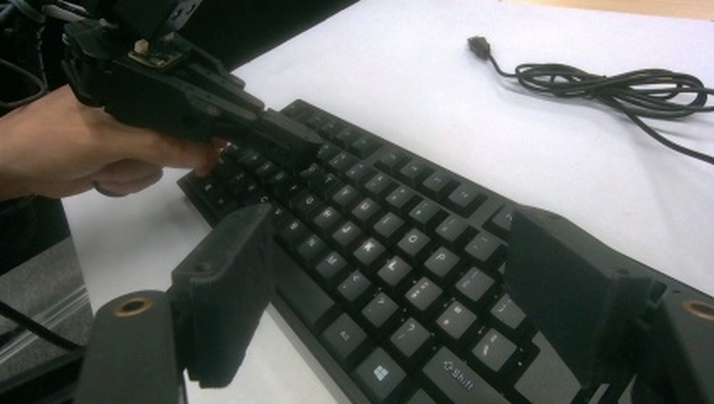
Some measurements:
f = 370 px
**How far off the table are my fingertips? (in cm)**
9.0 centimeters

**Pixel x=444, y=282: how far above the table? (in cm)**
2.0 centimeters

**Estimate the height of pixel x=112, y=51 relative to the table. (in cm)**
12.6 centimeters

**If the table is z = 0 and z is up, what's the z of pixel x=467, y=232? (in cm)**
2.1 centimeters

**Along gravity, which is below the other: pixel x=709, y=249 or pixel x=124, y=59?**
pixel x=709, y=249

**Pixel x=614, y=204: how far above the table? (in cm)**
0.0 centimeters

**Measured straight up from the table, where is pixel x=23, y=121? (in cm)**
10.3 centimeters

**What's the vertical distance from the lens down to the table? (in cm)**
17.5 centimeters

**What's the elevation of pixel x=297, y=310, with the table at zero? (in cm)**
1.7 centimeters

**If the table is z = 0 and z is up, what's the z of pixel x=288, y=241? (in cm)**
2.0 centimeters

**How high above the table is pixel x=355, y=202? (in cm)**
2.0 centimeters

